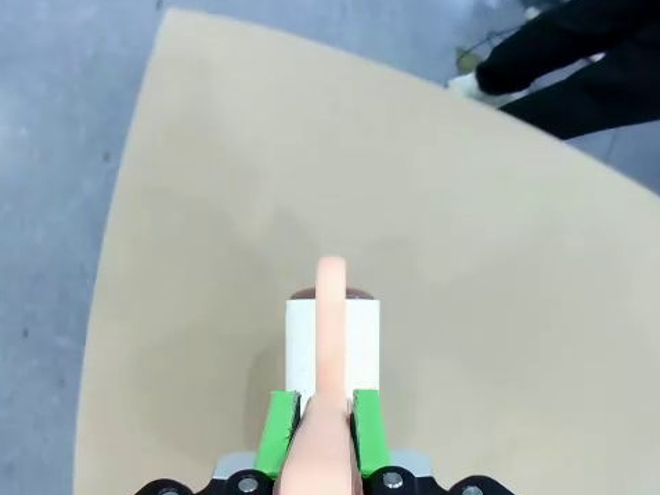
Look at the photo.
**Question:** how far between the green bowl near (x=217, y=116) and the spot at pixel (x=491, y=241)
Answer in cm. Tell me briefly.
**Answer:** No green bowl in view, so I can't say.

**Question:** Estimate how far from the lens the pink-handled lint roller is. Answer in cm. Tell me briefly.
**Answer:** The depth is 16.8 cm.

